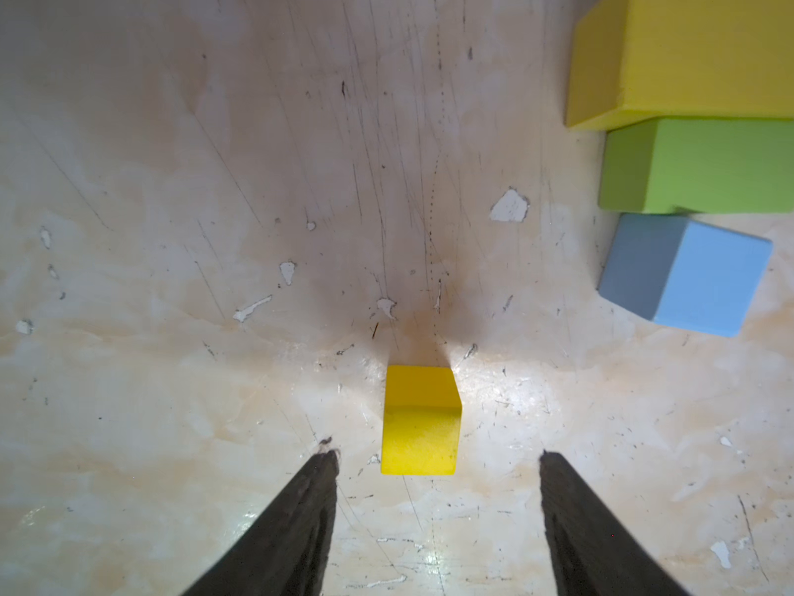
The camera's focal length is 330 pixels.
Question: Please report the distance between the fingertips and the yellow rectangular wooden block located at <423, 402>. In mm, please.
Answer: It's 20 mm.

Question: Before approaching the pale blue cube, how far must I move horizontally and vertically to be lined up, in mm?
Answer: Approximately 76 mm right and 47 mm up.

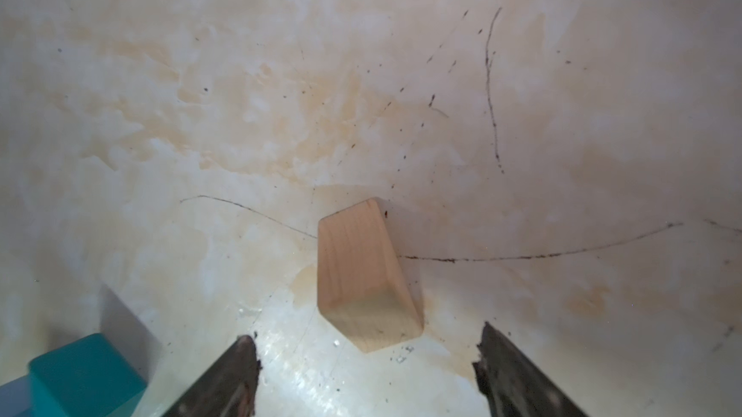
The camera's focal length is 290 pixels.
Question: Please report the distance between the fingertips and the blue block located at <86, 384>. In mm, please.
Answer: It's 143 mm.

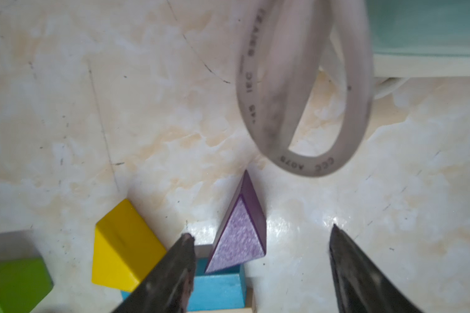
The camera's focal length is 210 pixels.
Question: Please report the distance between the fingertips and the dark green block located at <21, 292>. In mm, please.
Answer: It's 196 mm.

